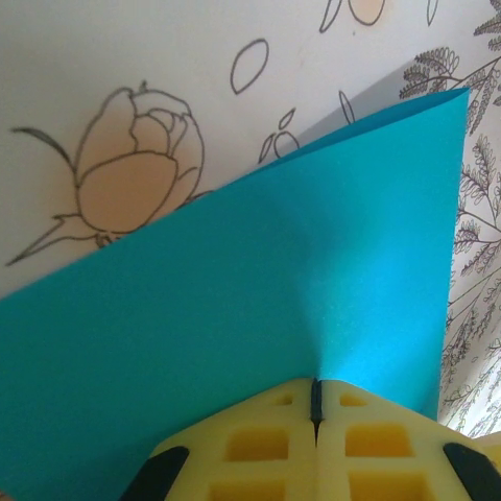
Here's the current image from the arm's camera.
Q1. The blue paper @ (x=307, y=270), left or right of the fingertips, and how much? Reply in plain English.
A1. The TCP must translate sideways to align with the blue paper, by 2 mm left.

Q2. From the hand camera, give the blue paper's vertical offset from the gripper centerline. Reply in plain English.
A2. In the wrist view, the vertical jog that puts the tool tip in line with the blue paper is 35 mm up.

